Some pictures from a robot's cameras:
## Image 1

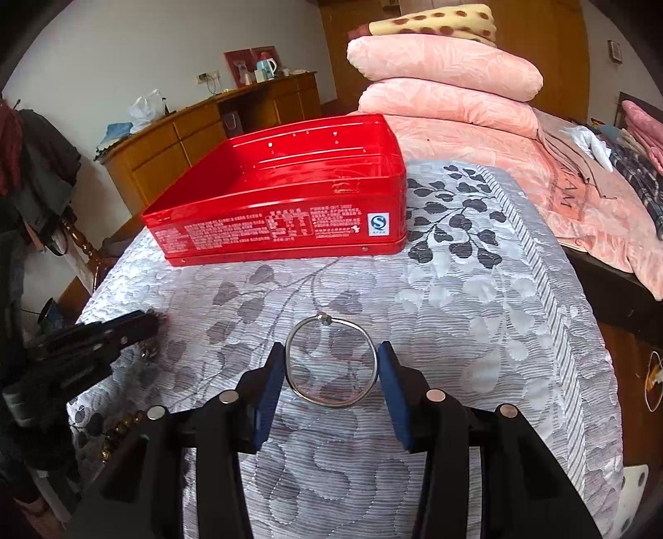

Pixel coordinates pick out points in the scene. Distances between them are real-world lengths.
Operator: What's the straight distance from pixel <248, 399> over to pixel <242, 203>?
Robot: Roughly 14.5cm
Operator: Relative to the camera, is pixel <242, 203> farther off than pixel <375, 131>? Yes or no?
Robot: No
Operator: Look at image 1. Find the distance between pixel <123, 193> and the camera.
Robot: Roughly 123.5cm
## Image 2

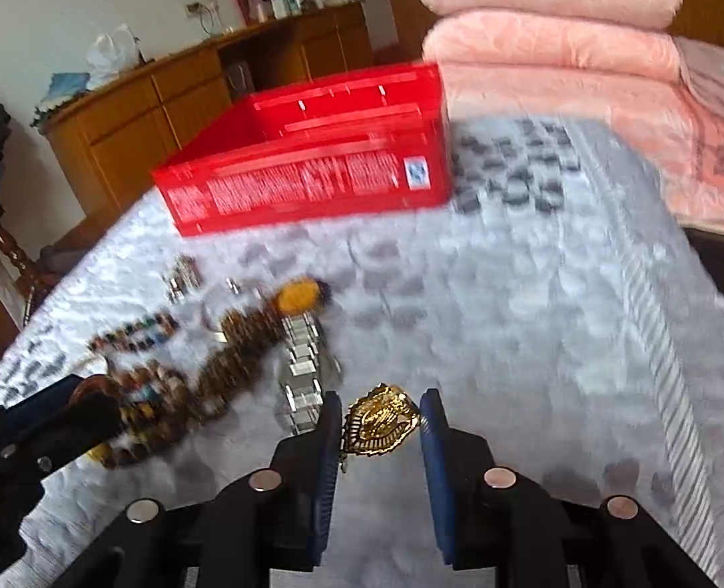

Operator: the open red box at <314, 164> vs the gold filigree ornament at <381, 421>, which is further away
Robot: The open red box
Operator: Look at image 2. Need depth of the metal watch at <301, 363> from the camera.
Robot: Roughly 20.5cm
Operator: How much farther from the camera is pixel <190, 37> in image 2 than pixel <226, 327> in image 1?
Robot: 171.3cm
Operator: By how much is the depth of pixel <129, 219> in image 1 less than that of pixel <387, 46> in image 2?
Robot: 216.1cm
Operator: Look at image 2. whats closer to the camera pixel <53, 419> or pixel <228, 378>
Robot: Pixel <53, 419>
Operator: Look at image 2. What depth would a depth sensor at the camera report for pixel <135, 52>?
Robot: Roughly 138.2cm
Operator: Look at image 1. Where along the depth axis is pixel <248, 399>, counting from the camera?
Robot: Roughly 7.6cm
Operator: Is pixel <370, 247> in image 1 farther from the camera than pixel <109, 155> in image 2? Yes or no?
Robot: No
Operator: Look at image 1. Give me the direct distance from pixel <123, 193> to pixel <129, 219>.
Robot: Roughly 25.7cm
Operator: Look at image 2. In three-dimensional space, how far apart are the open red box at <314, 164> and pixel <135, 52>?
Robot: Roughly 176.9cm
